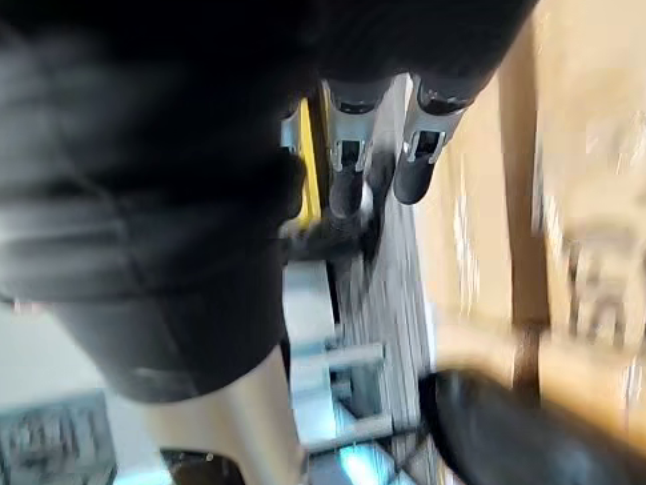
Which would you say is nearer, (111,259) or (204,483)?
(111,259)

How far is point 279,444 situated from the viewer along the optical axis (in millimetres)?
103

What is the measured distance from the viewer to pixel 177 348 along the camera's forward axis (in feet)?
0.249

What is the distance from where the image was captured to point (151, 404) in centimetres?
8.3

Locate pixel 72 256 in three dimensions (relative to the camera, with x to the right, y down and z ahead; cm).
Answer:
(-3.9, 0.2, 6.3)

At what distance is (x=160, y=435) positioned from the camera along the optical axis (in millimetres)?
89

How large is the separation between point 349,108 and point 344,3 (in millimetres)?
65

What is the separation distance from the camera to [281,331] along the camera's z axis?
0.095 meters

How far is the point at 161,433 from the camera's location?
0.289ft

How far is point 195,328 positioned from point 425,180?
12.0 centimetres

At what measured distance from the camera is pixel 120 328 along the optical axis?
0.235 feet

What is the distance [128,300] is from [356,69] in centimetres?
6.0

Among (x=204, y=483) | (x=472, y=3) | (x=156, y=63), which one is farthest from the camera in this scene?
(x=204, y=483)

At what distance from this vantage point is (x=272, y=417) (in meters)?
0.100

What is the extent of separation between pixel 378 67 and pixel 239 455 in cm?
9.4

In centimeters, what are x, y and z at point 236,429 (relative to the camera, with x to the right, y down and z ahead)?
(-2.1, 4.5, 9.3)

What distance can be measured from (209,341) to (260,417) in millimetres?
31

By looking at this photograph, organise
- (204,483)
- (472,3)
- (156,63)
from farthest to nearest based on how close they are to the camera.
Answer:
(204,483) → (472,3) → (156,63)

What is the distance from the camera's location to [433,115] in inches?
5.06

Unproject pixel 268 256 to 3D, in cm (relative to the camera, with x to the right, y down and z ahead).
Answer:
(-1.1, 0.3, 7.8)

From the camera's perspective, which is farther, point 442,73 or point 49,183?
point 442,73

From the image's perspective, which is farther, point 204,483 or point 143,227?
point 204,483

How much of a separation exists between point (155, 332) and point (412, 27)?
7.3 cm
